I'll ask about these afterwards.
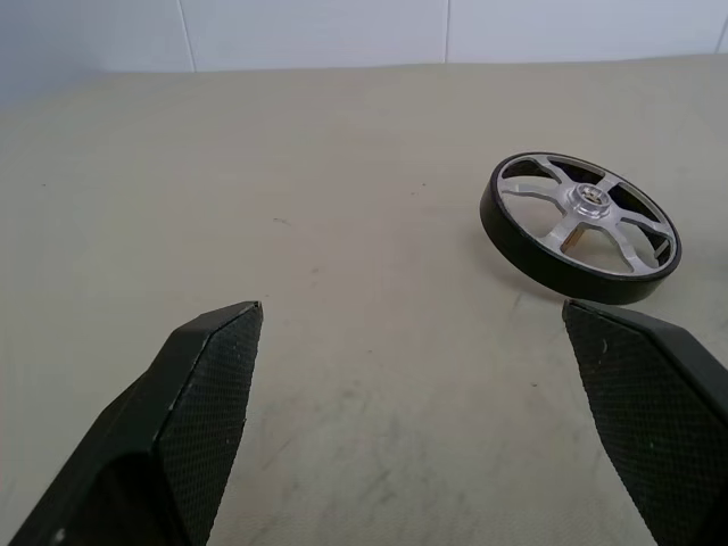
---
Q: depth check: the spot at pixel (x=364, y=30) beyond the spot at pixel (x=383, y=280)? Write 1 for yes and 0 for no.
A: 1
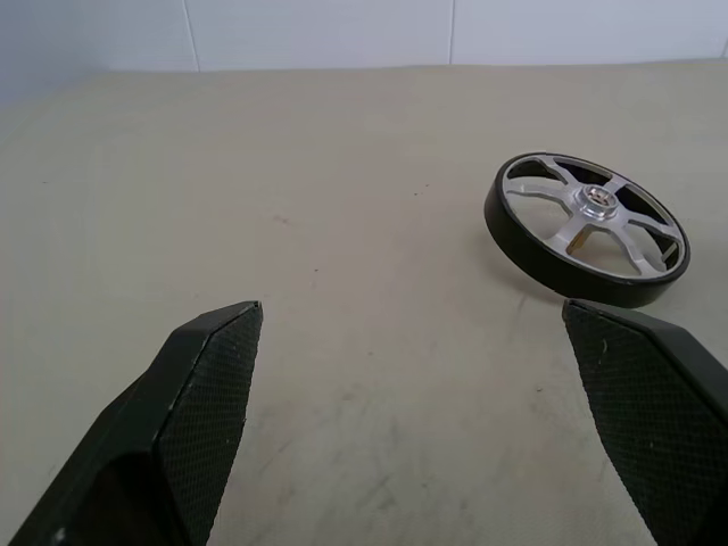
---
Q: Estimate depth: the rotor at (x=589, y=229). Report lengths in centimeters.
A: 19.3 cm
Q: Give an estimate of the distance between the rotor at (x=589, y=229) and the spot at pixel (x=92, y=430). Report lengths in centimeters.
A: 19.3 cm
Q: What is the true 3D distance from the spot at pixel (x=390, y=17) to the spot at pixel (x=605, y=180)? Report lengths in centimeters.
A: 39.6 cm
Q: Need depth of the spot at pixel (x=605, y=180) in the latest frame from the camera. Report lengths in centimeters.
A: 22.5 cm
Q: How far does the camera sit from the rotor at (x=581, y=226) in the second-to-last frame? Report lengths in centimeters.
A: 19.7 cm
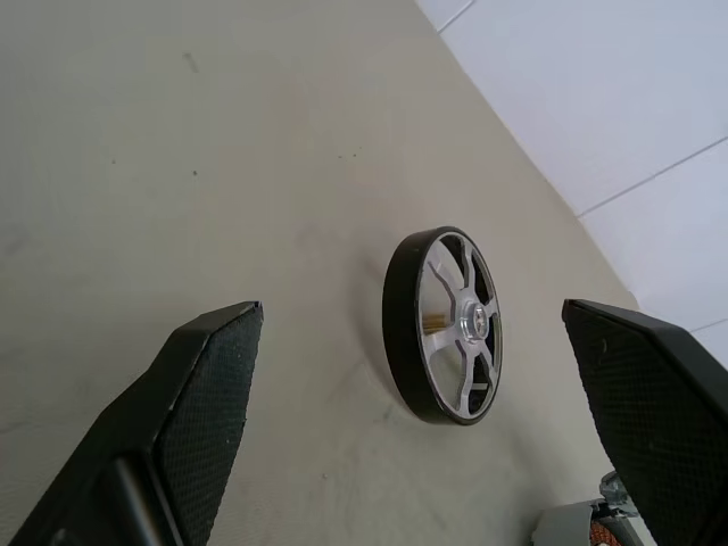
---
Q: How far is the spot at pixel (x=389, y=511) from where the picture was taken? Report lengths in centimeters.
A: 15.3 cm
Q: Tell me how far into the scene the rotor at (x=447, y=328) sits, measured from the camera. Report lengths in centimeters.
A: 18.5 cm
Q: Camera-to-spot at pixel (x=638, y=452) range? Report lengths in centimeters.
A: 7.4 cm
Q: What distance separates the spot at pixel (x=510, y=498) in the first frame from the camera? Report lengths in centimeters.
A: 12.2 cm
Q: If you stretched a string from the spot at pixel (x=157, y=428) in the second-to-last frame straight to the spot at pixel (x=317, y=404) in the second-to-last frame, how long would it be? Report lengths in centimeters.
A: 9.4 cm
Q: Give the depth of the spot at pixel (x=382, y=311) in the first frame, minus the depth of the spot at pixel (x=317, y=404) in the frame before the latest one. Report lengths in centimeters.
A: 4.1 cm
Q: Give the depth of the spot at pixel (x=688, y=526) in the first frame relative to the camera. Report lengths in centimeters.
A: 6.4 cm
